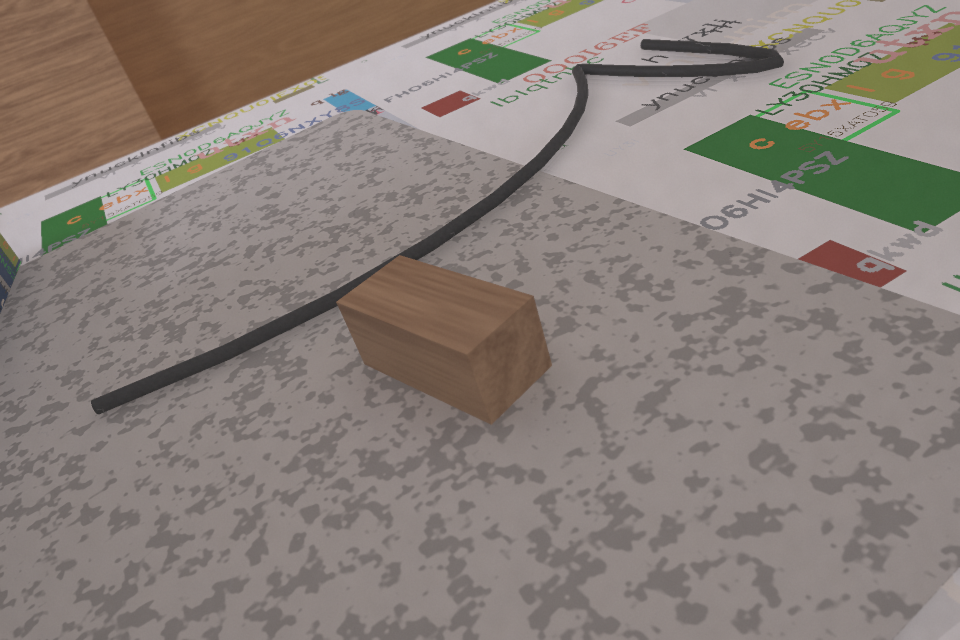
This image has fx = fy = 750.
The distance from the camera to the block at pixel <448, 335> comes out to 7 inches.
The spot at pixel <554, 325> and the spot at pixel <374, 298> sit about 2 inches from each other.
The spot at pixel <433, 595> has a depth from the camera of 6 inches.
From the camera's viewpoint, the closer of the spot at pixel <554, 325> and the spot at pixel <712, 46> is the spot at pixel <554, 325>.
